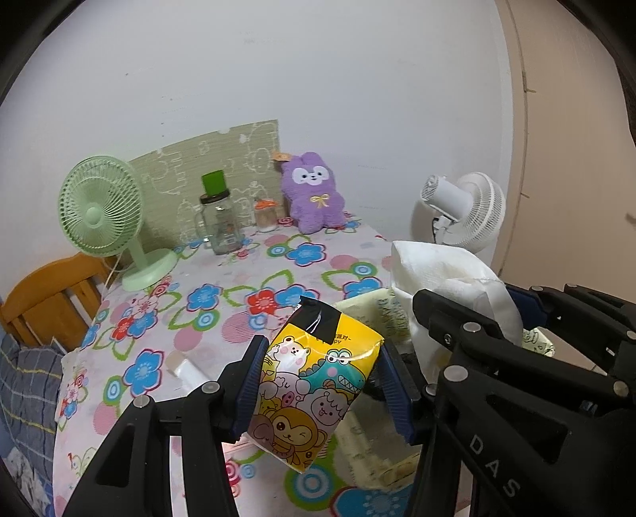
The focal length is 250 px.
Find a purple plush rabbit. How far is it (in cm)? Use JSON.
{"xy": [308, 183], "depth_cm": 55.2}
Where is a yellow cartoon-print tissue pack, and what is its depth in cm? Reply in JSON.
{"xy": [321, 358], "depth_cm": 10.4}
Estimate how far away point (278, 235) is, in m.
0.584
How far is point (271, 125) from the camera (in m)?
0.539
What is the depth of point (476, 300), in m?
0.093
